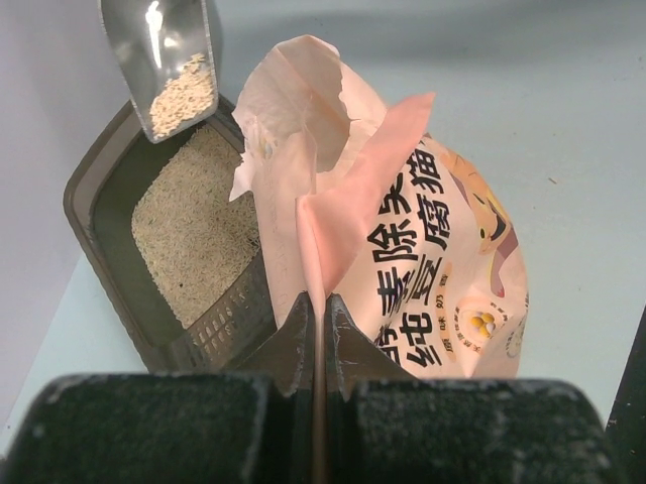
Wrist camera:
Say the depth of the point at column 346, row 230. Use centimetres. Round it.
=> 14 centimetres
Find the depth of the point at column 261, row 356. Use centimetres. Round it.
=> 9 centimetres
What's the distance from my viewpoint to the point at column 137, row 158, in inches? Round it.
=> 21 inches
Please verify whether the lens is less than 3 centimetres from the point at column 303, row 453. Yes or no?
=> no
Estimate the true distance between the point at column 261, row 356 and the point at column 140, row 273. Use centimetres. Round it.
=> 49 centimetres
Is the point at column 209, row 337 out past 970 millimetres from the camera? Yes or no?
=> no
